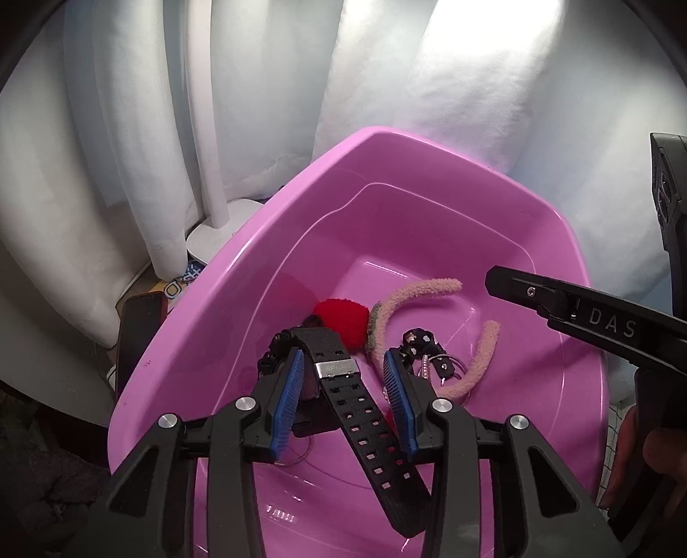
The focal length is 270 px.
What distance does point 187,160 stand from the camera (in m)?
0.27

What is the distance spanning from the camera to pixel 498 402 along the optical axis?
0.21m

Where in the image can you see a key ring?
(424, 349)

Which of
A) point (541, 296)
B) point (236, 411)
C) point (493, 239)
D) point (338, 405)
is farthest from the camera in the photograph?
point (493, 239)

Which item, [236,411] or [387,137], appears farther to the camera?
[387,137]

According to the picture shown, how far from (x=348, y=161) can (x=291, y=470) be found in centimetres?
29.3

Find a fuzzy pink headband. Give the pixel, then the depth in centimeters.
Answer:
(415, 292), 32.0 centimeters

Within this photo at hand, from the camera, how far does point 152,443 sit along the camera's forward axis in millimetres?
51

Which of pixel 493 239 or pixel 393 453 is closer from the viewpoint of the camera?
pixel 393 453

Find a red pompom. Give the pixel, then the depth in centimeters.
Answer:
(342, 318), 27.6 centimeters

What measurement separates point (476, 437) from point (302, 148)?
0.46 meters

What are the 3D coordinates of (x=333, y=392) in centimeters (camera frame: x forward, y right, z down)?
(10.6, -0.4, 4.8)

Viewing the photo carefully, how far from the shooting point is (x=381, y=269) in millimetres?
370

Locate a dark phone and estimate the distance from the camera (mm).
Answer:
[137,327], 262 mm

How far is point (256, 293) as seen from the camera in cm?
15.1

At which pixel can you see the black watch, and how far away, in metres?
(340, 370), 0.116 metres

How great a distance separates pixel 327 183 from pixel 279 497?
0.946 feet

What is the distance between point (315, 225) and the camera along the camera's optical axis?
203mm

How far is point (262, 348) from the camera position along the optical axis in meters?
0.18

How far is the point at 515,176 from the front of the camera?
0.873ft

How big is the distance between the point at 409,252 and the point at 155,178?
1.041 feet

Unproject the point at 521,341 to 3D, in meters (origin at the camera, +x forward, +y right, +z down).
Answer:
(0.224, 0.184, 0.063)

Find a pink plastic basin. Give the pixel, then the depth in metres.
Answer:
[240, 275], 0.128 metres
